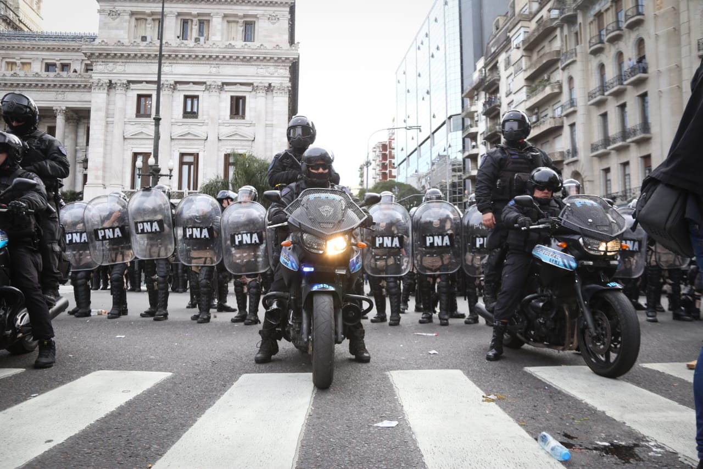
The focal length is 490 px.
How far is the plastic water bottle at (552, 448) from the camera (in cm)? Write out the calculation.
Edge pixels: (538, 435), (569, 460)
Real span ≈ 18.0 cm
Span in the image = √((569 − 538)² + (460 − 435)²) = 40 px
Depth = focal length × real span ÷ span in the image = 490 × 18.0 ÷ 40 = 220.5 cm
